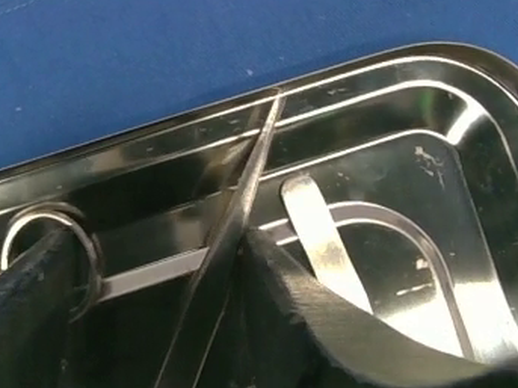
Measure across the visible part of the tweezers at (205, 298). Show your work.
True span ≈ 1.0 cm
Endpoints: (186, 291), (224, 305)
Span in the image = √((224 − 186)² + (305 − 291)²) = 40 px
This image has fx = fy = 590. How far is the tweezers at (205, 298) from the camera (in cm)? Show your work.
Depth = focal length × true span ÷ span in the image = 590 × 1.0 ÷ 40 = 14.8 cm
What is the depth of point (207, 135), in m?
0.152
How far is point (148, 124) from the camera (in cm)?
15.2
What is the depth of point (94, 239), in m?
0.150
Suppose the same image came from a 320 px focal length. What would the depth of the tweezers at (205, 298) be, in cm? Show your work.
Depth = focal length × true span ÷ span in the image = 320 × 1.0 ÷ 40 = 8.0 cm
